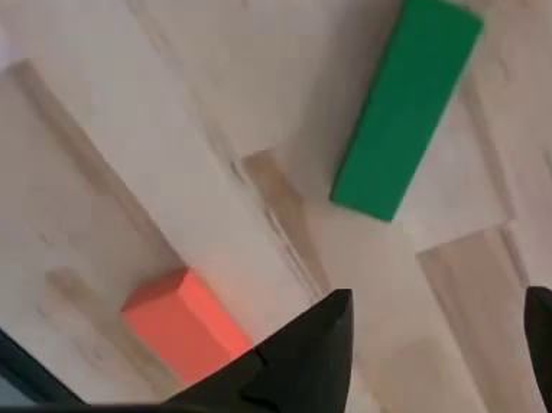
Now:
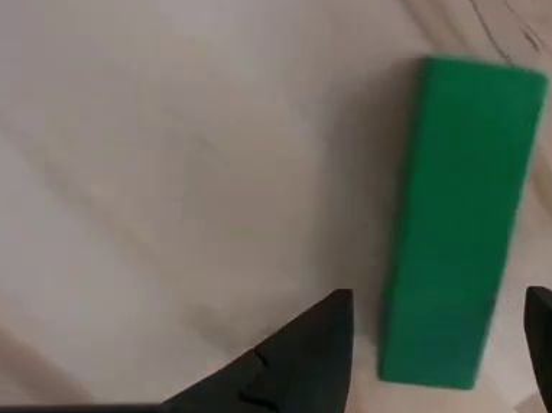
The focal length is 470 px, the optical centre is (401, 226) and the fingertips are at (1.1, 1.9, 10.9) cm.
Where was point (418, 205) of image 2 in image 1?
[384, 86]
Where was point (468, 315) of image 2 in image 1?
[399, 168]
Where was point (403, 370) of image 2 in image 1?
[347, 197]
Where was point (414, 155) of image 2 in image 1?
[389, 51]
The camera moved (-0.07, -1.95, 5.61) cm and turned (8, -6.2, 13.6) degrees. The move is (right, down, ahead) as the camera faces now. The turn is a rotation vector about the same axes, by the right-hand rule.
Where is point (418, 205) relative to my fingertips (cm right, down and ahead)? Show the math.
Same point in image 1: (384, 86)
Lens distortion: small
Corrected for the turn = (384, 86) rotated by (-8, 6.2, -13.6) degrees = (410, 156)
Disparity in y = 156 - 205 = -49 px
Pixels from centre = 156 - 226 = -70 px
Depth = (focal length · move down - pixels from centre · move ahead) / disparity = (470 · (-1.95) - (-70) · 5.61) / (-49) = (-916.5 - (-392.7)) / (-49) = -523.8 / (-49) = 10.7 cm
Right of the camera = (x - centre x) · depth / focal length = (418 - 401) · 10.7 / 470 = 0.4 cm
Down from the camera = (y - centre y) · depth / focal length = (205 - 226) · 10.7 / 470 = -0.5 cm
Offset = (right, down, depth) - fingertips = (0.4, -0.5, 10.7) - (1.1, 1.9, 10.9) = (-0.7, -2.4, -0.2) cm
Between the fingers? no
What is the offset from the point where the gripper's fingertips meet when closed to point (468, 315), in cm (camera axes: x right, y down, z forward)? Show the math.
Same point in image 1: (399, 168)
Lens distortion: small
Corrected for the turn = (399, 168) rotated by (-8, 6.2, -13.6) degrees = (444, 229)
Disparity in y = 229 - 315 = -86 px
Pixels from centre = 229 - 226 = 3 px
Depth = (focal length · move down - pixels from centre · move ahead) / disparity = (470 · (-1.95) - 3 · 5.61) / (-86) = (-916.5 - 16.83) / (-86) = -933.33 / (-86) = 10.9 cm
Right of the camera = (x - centre x) · depth / focal length = (468 - 401) · 10.9 / 470 = 1.6 cm
Down from the camera = (y - centre y) · depth / focal length = (315 - 226) · 10.9 / 470 = 2.1 cm
Offset = (right, down, depth) - fingertips = (1.6, 2.1, 10.9) - (1.1, 1.9, 10.9) = (0.5, 0.2, 0.0) cm
Between the fingers? yes
